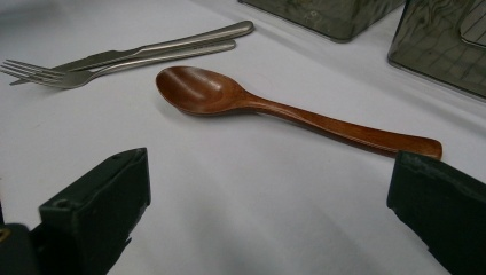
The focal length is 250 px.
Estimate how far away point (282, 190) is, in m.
0.131
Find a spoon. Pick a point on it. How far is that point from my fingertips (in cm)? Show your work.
Where the fingertips would meet: pixel (262, 156), depth ≈ 11.2 cm
Spoon: pixel (201, 92), depth ≈ 17.1 cm
Forward = object depth - fingertip depth = 17.1 - 11.2 = 5.9 cm
Right of the fingertips ≈ -3.7 cm
Down from the fingertips ≈ -4.0 cm
Distance = sqrt(forward^2 + right^2 + down^2) = sqrt(5.9^2 + (-3.7)^2 + (-4.0)^2) = 8.0 cm
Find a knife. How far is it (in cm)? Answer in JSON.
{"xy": [240, 29], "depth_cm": 23.1}
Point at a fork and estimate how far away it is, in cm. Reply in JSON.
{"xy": [49, 77], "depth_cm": 22.1}
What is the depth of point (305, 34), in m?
0.218
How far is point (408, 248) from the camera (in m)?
0.106
